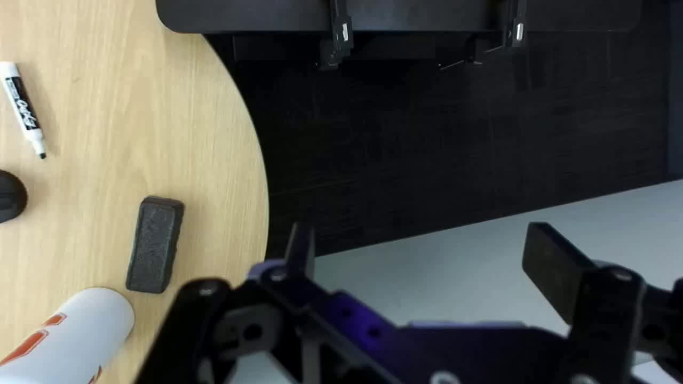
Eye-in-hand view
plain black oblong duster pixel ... (155,245)
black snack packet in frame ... no
